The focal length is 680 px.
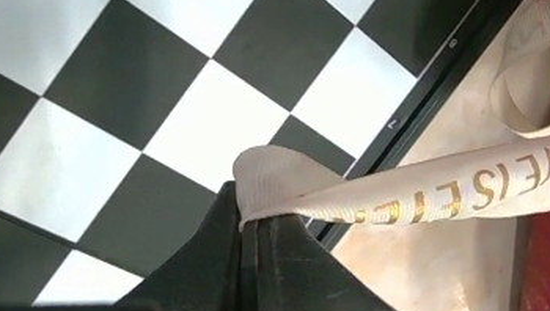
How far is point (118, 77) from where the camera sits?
0.632ft

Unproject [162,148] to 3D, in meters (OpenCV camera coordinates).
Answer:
(-0.035, -0.002, 0.209)

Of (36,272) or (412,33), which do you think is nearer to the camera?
(36,272)

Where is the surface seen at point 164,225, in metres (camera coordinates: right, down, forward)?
(-0.036, 0.022, 0.221)

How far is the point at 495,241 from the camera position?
0.33 metres

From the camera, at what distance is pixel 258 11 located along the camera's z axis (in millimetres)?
202

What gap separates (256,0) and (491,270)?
20.4 centimetres

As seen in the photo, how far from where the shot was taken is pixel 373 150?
246mm

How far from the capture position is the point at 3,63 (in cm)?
17.7

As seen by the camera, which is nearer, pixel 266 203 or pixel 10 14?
pixel 266 203

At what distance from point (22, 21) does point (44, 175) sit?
0.152 ft

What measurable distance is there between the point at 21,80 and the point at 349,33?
10.3cm

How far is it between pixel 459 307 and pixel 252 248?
0.26 m

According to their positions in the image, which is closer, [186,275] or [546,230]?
[186,275]

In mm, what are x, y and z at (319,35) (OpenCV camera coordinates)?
(14, -38, 215)

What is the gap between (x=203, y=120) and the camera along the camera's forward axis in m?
0.21

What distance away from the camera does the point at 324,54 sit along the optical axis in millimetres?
219

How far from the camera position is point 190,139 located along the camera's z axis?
0.21 m

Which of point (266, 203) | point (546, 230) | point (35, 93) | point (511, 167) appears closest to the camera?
point (266, 203)

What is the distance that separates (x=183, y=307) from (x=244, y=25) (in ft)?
0.44

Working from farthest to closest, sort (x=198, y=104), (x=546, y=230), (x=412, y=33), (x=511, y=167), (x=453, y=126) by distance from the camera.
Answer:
(x=546, y=230)
(x=453, y=126)
(x=412, y=33)
(x=198, y=104)
(x=511, y=167)

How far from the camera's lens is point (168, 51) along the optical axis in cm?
19.6
